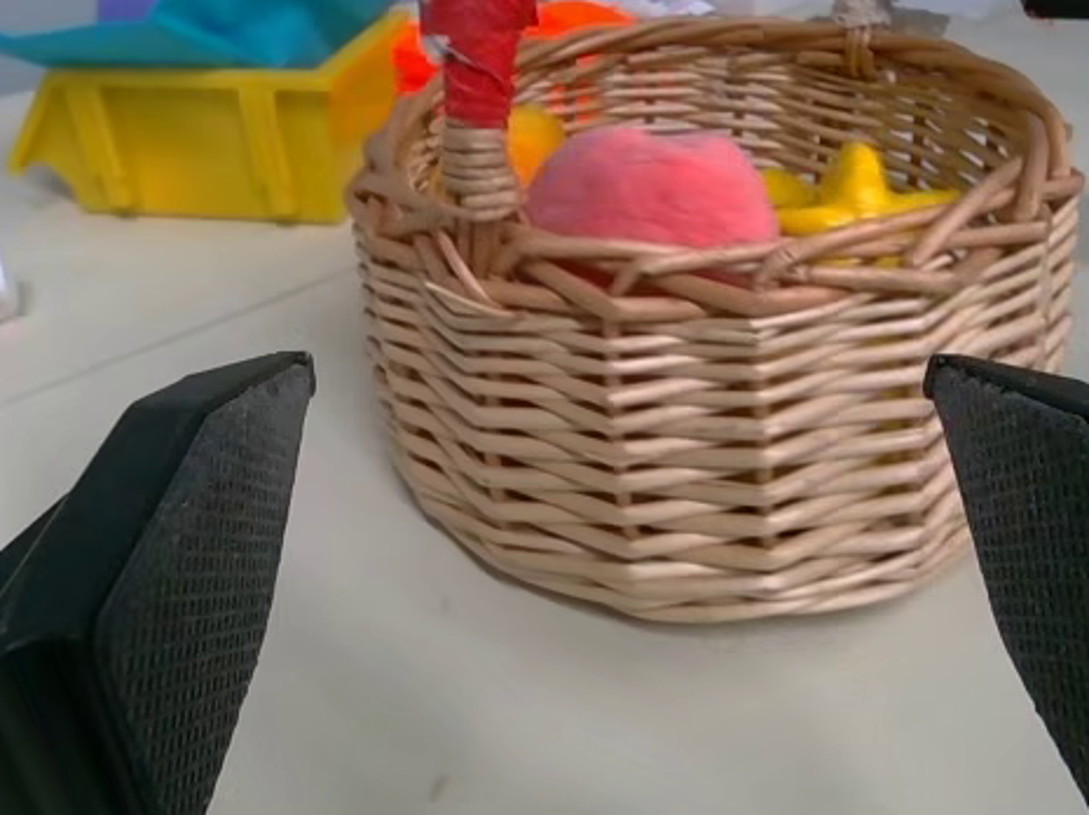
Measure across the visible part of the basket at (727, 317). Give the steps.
Physical size: about 17.9 cm
Endpoints: (371, 348), (1071, 289)
Size in pixels = sqrt((1071 - 371)^2 + (348 - 289)^2) = 702 px
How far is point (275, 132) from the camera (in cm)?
41.8
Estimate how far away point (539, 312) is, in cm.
19.9
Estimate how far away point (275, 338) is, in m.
0.36
